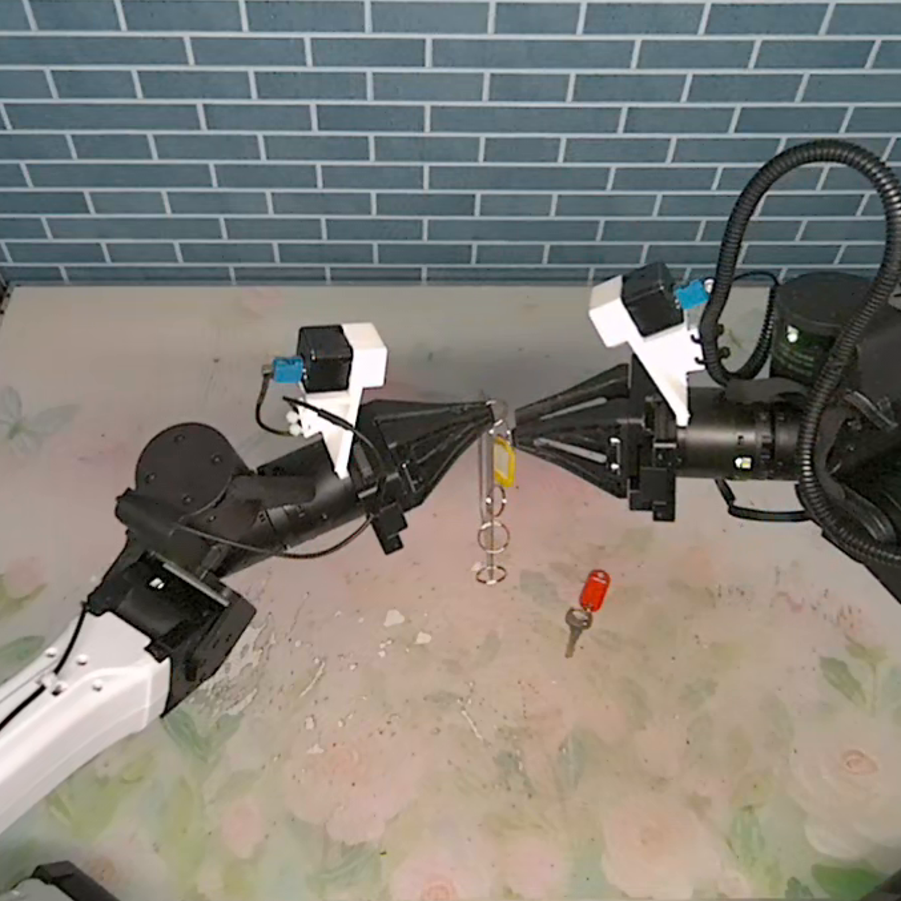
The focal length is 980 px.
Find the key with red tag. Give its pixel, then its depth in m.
(595, 588), 0.966 m
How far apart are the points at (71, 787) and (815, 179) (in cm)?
101.5
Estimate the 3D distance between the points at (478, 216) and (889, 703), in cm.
67.6
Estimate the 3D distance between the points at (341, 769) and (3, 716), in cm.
43.0
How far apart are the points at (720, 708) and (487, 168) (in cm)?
62.6
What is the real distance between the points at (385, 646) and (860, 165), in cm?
64.5
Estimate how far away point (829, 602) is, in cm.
96.8
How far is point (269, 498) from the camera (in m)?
0.606
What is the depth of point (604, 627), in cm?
94.8
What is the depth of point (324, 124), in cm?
109.1
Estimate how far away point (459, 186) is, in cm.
115.2
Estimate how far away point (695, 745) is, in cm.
87.7
